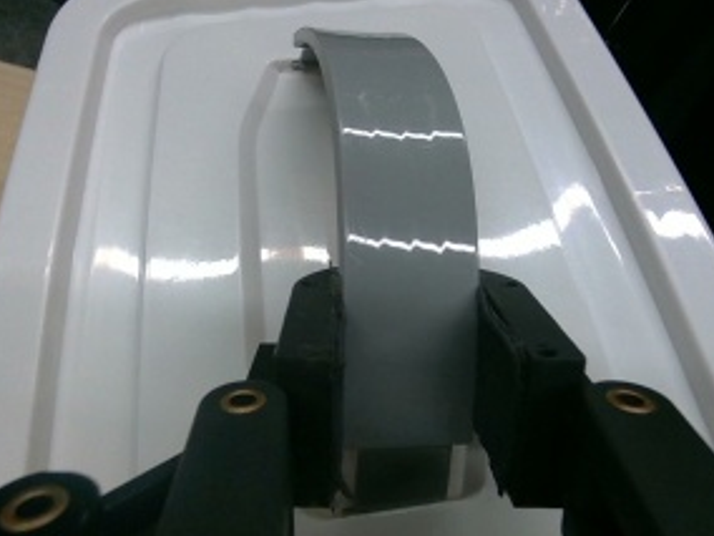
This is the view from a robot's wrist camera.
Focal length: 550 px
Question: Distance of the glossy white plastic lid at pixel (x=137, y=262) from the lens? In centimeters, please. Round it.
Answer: approximately 17 cm

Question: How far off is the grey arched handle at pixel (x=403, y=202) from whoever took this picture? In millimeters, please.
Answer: approximately 94 mm

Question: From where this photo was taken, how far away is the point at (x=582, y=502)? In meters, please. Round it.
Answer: approximately 0.07 m

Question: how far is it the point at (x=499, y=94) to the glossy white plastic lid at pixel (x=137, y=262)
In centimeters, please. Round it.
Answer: approximately 14 cm

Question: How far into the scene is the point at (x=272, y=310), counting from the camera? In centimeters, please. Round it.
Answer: approximately 16 cm

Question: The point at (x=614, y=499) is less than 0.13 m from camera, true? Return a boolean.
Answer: true

